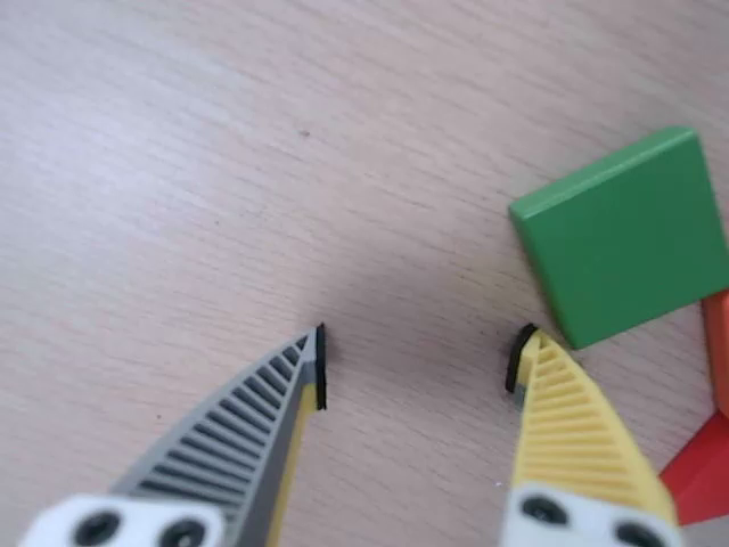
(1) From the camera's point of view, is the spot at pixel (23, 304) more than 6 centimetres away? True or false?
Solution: True.
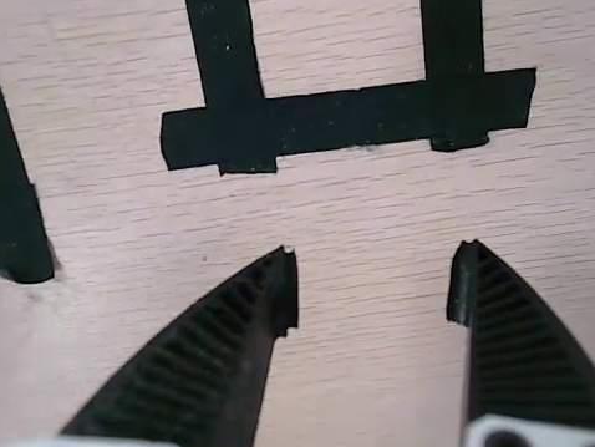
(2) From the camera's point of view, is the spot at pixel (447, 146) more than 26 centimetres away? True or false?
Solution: False.
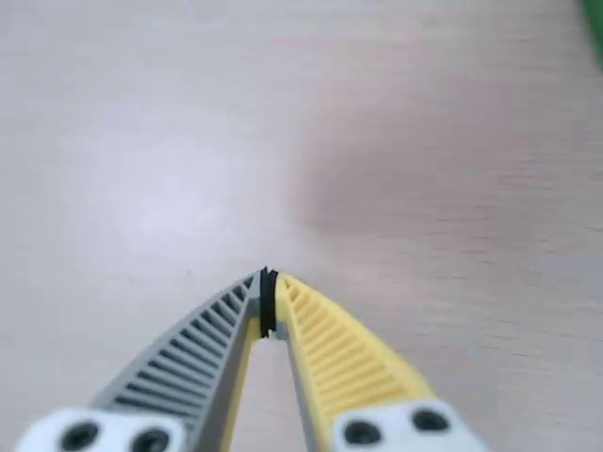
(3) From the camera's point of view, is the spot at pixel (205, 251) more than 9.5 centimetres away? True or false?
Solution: True.
